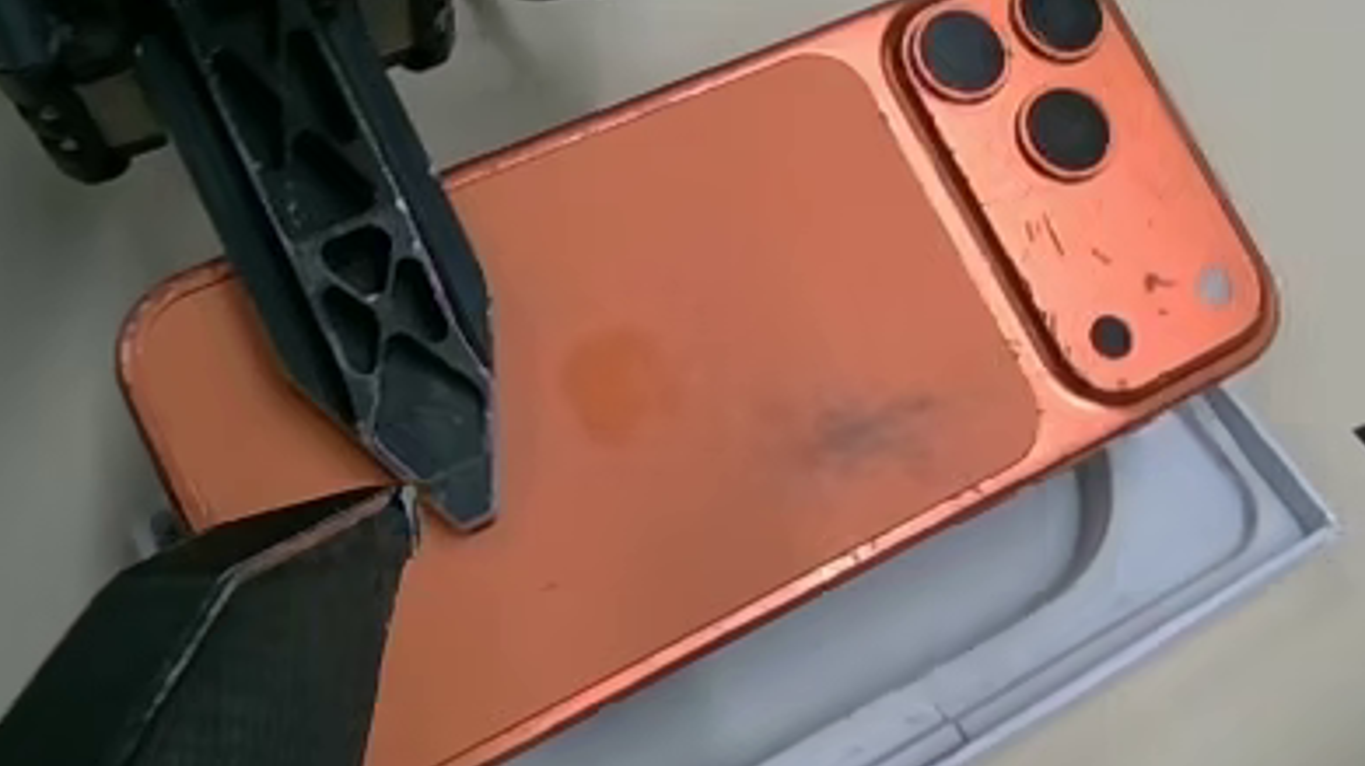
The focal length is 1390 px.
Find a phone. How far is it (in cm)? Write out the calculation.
Pixel: (866, 274)
Opposite edges: (592, 115), (837, 579)
Apparent span = √((837 - 592)² + (579 - 115)²) = 525 px
Actual span ≈ 7.7 cm
Distance = focal length × actual span / apparent span = 1390 × 7.7 / 525 = 20.4 cm
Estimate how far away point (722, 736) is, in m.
0.231
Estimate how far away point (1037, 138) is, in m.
0.220
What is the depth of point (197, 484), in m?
0.176
